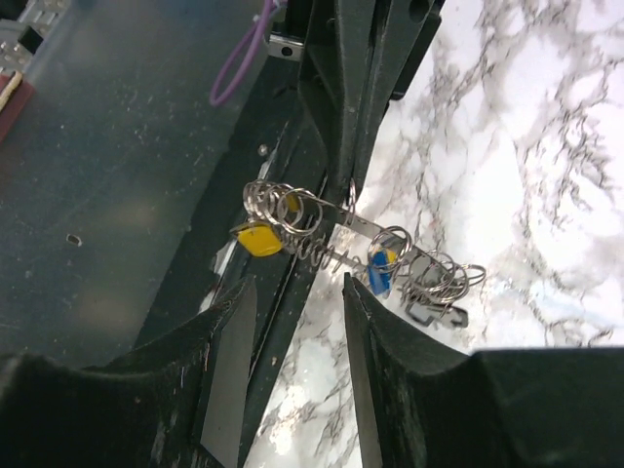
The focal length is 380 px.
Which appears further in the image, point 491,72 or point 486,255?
point 491,72

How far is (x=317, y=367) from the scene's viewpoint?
13.40 inches

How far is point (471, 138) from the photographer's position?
38.4 cm

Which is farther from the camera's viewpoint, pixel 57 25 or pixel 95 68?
pixel 57 25

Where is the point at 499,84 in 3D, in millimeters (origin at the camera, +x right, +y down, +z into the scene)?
(194, -159, 398)

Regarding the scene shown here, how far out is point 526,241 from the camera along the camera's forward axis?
1.115 feet

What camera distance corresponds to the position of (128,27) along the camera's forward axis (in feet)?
1.81

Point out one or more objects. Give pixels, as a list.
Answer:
- blue-capped key [377,273]
- yellow-capped key [259,239]

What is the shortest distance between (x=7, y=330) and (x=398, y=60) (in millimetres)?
490

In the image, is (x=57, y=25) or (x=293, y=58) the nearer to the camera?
(x=293, y=58)

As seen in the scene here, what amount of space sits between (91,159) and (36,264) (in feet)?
0.47

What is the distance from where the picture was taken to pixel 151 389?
0.06m

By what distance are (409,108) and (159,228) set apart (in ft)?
0.99

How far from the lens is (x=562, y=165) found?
356mm

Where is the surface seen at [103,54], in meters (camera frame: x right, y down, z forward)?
(-0.302, -0.261, 0.542)

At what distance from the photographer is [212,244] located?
40.2 centimetres

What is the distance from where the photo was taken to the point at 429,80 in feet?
1.37

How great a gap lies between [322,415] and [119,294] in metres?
0.25
